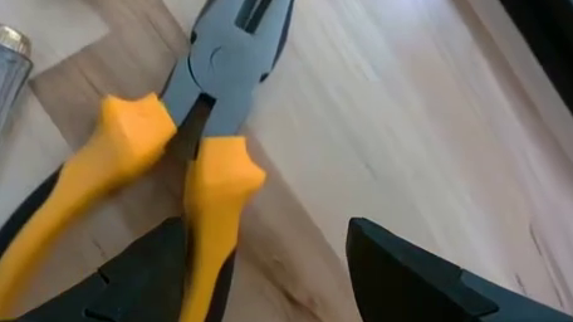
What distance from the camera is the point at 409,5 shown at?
0.146 meters

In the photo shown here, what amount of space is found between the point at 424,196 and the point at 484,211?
0.078 feet

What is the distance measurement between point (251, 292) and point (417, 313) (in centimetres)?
5.7

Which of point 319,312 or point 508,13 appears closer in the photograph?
point 319,312

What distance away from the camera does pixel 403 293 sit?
0.080 m

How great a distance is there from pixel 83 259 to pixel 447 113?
12.5 cm

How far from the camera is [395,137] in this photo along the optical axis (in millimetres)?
140

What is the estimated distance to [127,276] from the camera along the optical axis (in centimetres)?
6.8

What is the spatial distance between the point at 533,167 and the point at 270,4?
0.363 ft

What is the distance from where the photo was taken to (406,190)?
139 mm

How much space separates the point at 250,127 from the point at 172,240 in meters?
0.049

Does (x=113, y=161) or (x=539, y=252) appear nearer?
(x=113, y=161)

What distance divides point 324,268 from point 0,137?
0.100 metres

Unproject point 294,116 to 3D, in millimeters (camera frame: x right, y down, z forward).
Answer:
(2, -14, 129)

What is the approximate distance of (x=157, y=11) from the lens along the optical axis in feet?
0.391

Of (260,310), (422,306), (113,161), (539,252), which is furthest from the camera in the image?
(539,252)

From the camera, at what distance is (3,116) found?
0.326 ft

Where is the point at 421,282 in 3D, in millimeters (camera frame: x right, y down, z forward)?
(23, 21, 74)

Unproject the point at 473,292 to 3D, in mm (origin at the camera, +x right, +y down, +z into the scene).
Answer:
(31, 22, 71)

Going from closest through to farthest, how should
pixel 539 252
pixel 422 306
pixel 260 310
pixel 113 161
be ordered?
pixel 422 306
pixel 113 161
pixel 260 310
pixel 539 252

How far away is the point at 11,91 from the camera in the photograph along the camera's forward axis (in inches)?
3.93

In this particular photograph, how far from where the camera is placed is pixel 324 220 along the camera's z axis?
0.424ft
